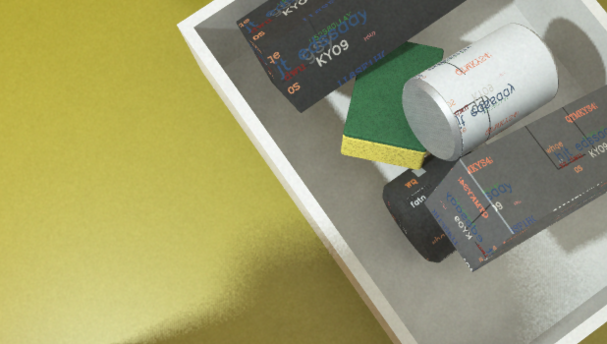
Looking through the camera, the can at [480, 90] is about 64.5 centimeters away.
The box at [359, 10] lies at roughly 69.4 centimeters from the camera.
Of the two, the spot at pixel [279, 75] and the spot at pixel [118, 253], the one nearest the camera is the spot at pixel [279, 75].
The depth at the sponge at [384, 109] is 72.0 centimeters.
The distance separating the sponge at [384, 109] and the box at [359, 10] is roughly 8.6 centimeters.
